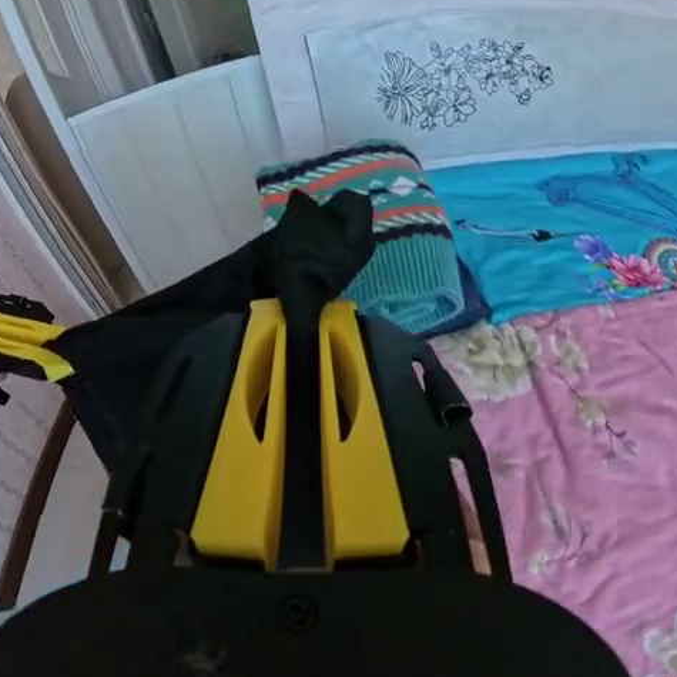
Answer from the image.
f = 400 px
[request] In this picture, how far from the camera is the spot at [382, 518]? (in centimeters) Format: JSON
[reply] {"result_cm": 7}
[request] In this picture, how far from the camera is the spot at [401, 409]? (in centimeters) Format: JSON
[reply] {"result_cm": 8}
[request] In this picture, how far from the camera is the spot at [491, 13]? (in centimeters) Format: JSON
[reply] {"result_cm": 64}
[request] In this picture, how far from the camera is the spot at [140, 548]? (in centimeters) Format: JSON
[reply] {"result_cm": 6}
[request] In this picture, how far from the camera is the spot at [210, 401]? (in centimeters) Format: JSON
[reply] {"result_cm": 8}
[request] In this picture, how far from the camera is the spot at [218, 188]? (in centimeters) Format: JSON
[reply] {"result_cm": 106}
